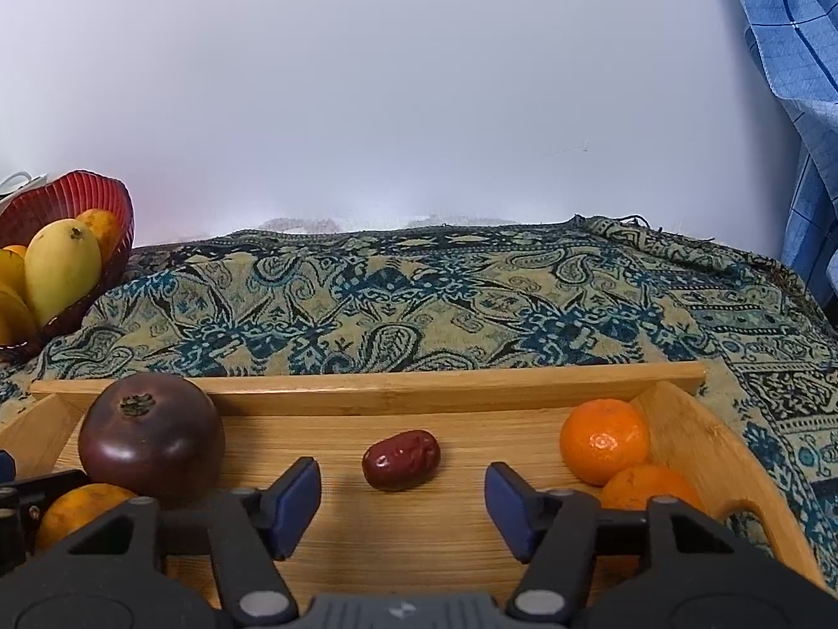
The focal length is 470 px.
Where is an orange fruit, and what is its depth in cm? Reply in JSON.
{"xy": [605, 437], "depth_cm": 16.7}
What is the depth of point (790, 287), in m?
0.337
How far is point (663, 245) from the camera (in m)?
0.378
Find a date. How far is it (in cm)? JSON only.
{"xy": [404, 460], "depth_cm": 18.1}
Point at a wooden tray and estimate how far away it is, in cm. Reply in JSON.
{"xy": [429, 537], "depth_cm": 16.8}
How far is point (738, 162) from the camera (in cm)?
44.7
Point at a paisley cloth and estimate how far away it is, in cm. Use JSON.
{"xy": [580, 291], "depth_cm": 32.5}
